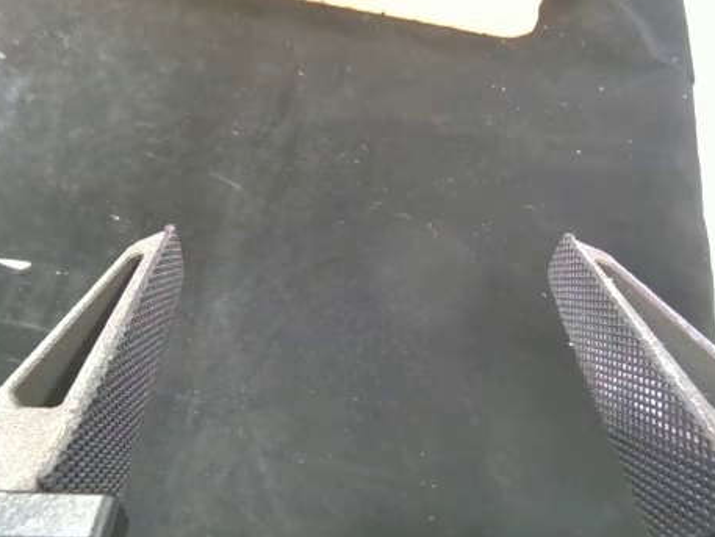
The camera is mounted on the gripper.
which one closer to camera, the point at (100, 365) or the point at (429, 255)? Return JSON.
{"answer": "point at (100, 365)"}
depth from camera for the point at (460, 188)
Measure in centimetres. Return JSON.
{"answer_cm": 39.1}
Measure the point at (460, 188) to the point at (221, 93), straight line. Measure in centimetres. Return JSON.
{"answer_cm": 20.3}
